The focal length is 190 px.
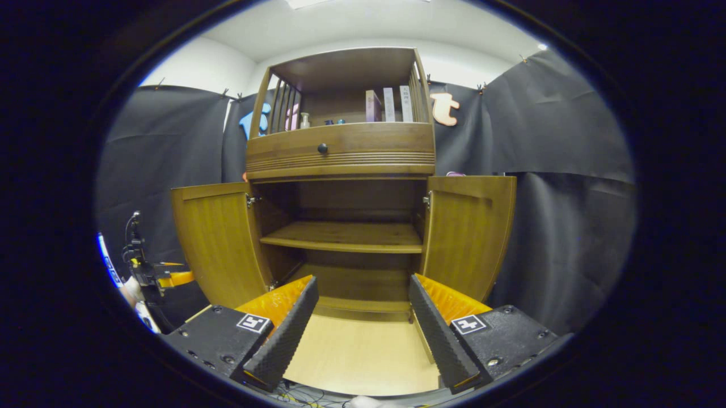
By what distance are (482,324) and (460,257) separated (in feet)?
0.821

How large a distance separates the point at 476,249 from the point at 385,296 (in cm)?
53.9

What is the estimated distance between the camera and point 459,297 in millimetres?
97

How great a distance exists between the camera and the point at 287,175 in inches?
17.73

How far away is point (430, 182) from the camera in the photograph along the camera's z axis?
410mm

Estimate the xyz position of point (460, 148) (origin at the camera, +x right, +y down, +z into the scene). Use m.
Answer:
(0.560, -0.393, 0.896)

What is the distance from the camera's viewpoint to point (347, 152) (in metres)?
0.426

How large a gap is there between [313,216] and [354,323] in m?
0.575

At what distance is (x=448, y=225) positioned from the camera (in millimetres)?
337

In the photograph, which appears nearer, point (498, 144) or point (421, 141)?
point (421, 141)

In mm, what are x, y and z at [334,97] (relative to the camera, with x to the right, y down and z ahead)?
(-151, -645, 757)

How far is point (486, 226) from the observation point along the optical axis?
20.7cm

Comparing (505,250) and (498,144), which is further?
(498,144)

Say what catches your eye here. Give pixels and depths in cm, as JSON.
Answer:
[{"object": "shoe cabinet", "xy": [342, 170], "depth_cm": 43.2}]

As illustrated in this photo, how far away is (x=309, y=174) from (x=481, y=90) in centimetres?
135.4

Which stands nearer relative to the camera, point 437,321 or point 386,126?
point 437,321

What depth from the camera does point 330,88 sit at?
2.383ft

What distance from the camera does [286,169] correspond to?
0.449 metres
